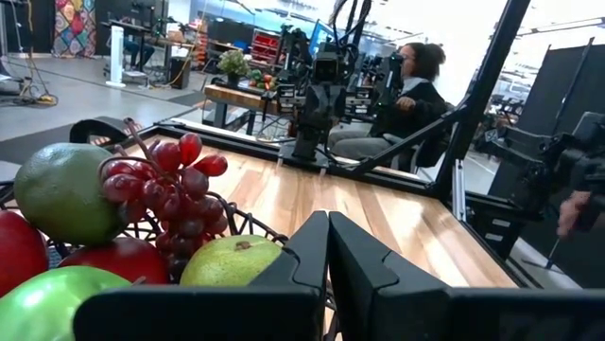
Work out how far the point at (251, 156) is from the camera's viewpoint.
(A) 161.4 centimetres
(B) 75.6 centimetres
B
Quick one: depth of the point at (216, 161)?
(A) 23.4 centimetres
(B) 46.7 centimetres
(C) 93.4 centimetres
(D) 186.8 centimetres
A
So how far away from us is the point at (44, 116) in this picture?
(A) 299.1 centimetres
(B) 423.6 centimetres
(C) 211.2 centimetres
A
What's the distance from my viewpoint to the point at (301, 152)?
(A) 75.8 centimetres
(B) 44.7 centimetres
A
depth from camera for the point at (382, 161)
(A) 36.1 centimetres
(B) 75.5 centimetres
B
